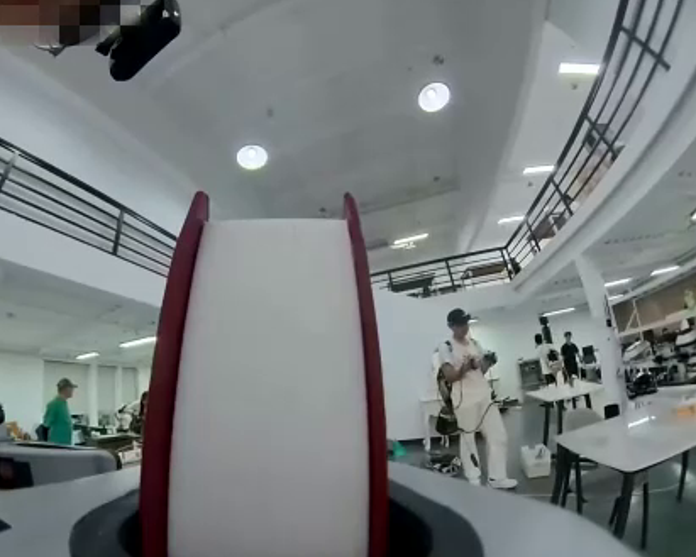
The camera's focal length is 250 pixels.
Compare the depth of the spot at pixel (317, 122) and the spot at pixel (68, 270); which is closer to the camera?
the spot at pixel (68, 270)
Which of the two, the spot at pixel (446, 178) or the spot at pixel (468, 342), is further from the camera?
the spot at pixel (446, 178)
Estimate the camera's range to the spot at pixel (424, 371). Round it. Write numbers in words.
four hundred fourteen centimetres
